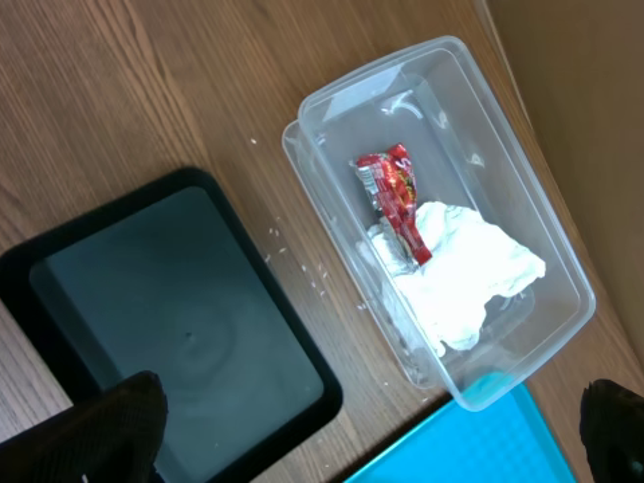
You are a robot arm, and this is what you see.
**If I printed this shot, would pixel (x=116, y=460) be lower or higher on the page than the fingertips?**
Lower.

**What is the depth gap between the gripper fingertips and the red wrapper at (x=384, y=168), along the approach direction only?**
0.382 meters.

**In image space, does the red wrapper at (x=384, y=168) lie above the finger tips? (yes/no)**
Yes.

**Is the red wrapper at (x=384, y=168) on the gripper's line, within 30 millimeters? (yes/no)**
No.

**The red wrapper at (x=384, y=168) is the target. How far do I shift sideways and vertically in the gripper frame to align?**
Right 0.008 meters, down 0.061 meters.

